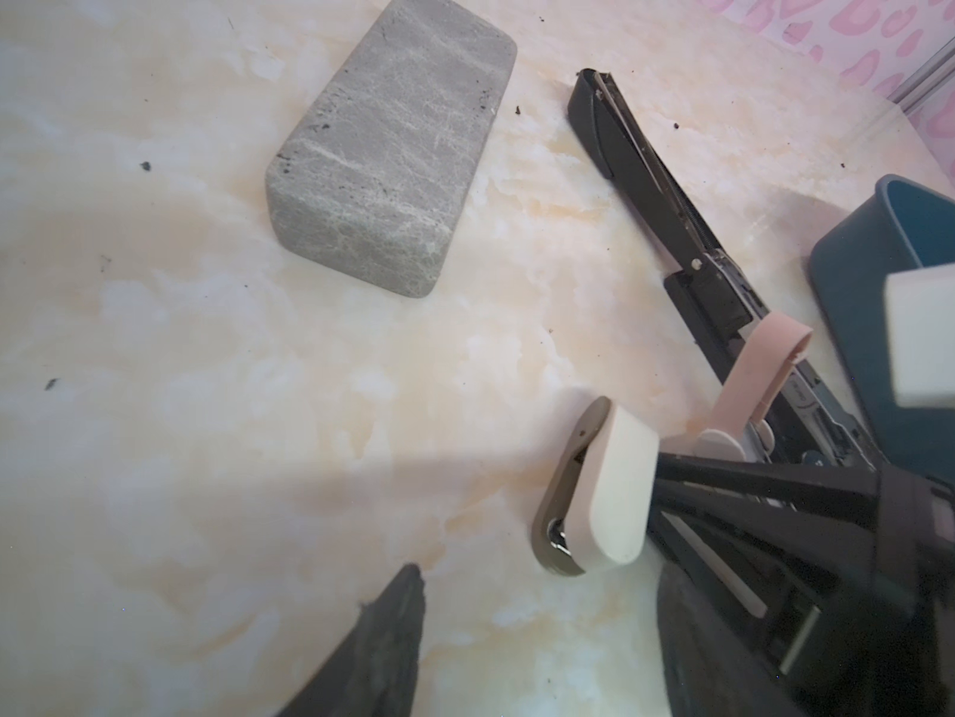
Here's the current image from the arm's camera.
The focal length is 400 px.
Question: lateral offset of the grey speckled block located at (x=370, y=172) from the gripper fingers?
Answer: 6.1 centimeters left

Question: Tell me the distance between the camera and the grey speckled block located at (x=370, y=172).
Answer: roughly 15.2 centimeters

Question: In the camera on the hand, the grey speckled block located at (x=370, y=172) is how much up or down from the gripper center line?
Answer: 7.8 centimeters up

